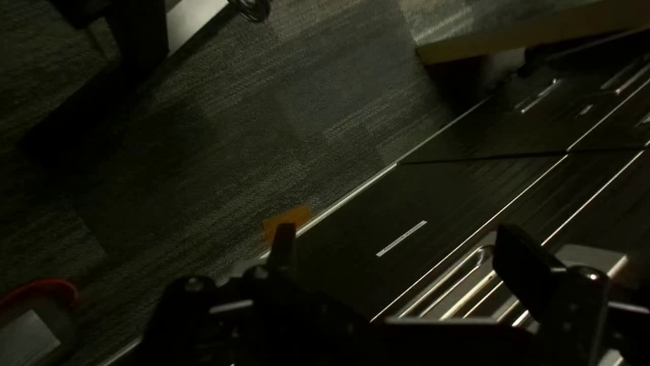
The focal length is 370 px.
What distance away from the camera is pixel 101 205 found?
811mm

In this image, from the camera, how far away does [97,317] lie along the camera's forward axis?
811mm

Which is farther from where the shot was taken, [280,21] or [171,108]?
[280,21]

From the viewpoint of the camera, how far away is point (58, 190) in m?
0.781

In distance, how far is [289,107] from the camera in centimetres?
96.2

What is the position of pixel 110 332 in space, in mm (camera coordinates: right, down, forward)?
(-474, 324, 819)

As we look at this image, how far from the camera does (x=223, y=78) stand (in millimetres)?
901

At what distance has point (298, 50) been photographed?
3.186 feet

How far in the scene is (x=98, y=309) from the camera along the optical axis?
0.812 m

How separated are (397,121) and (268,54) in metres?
0.407

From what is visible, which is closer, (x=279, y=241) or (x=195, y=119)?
(x=279, y=241)

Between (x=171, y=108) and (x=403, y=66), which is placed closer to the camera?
(x=171, y=108)

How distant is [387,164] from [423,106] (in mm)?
217

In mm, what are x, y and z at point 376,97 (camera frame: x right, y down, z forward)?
(141, -248, 1055)

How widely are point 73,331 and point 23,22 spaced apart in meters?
0.632

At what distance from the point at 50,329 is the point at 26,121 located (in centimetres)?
42.2

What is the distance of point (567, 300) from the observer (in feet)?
0.312

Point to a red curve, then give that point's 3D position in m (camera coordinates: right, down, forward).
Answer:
(55,287), at (-0.568, 0.215, 0.781)
